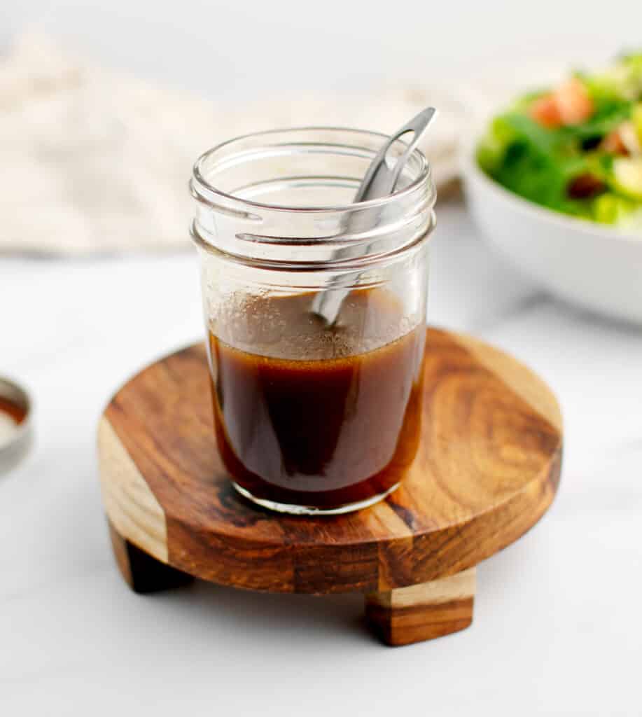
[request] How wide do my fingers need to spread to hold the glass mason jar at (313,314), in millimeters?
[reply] I'd estimate 64mm.
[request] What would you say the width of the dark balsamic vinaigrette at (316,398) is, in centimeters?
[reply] 6.2cm wide.
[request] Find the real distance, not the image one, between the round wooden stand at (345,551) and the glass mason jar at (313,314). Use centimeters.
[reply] Best guess: 6.8cm.
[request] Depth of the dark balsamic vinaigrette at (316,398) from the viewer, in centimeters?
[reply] 42.9cm from the camera.
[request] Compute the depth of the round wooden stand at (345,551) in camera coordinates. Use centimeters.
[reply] Roughly 42.8cm from the viewpoint.
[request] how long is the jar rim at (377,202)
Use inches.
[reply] Looks like 2.6in.
